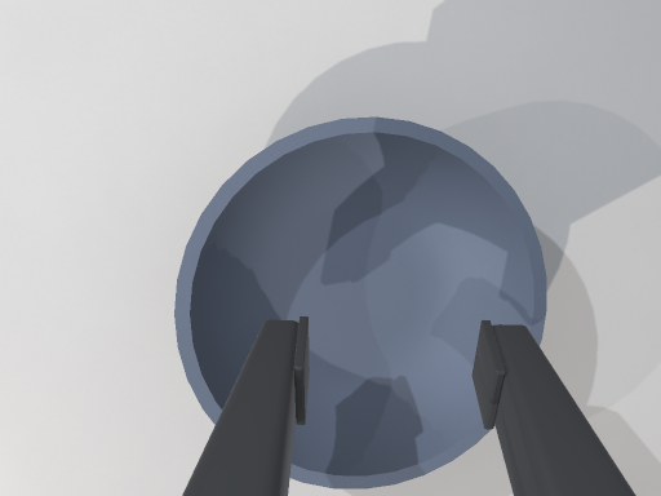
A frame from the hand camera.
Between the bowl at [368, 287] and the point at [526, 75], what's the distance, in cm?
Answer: around 6.4 cm
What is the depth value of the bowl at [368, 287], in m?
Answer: around 0.143 m
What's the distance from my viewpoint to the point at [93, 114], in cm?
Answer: around 13.2 cm
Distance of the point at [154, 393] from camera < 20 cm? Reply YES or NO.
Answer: YES
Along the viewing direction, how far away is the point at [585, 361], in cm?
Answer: around 15.9 cm
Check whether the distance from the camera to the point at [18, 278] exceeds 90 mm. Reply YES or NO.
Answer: YES
